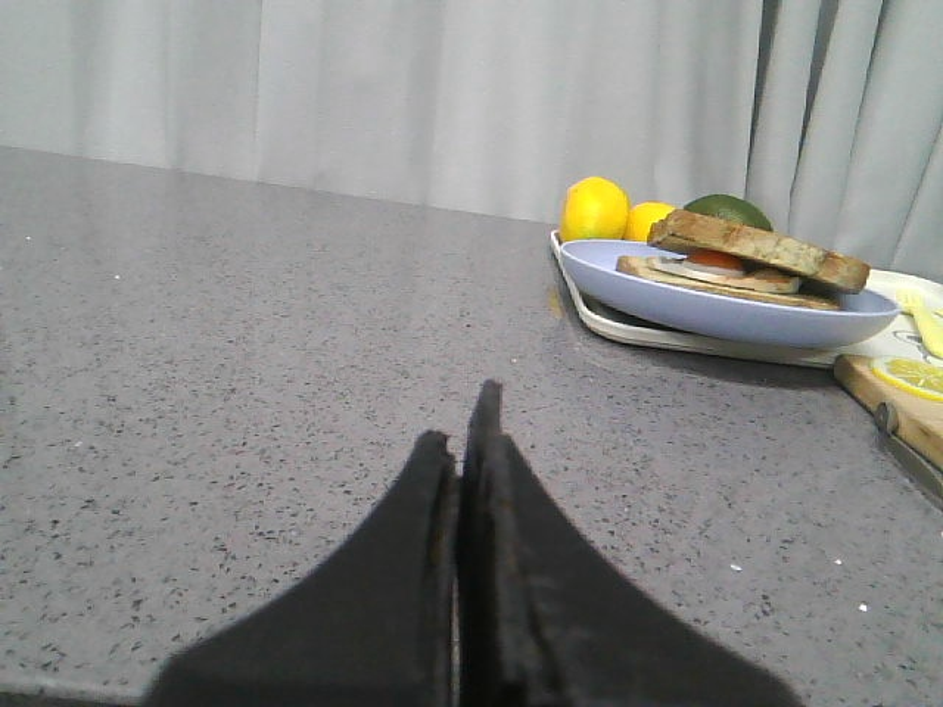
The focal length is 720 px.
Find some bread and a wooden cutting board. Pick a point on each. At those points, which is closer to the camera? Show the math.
Bread: at (685, 231), depth ≈ 47.5 cm
Wooden cutting board: at (921, 416), depth ≈ 38.0 cm
Compare the depths: 38.0 < 47.5
Closer: wooden cutting board
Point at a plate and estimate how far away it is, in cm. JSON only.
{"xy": [688, 310], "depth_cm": 42.0}
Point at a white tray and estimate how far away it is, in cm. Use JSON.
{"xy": [899, 339], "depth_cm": 54.8}
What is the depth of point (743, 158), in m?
0.76
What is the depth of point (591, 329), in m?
0.47
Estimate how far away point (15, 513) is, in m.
0.24
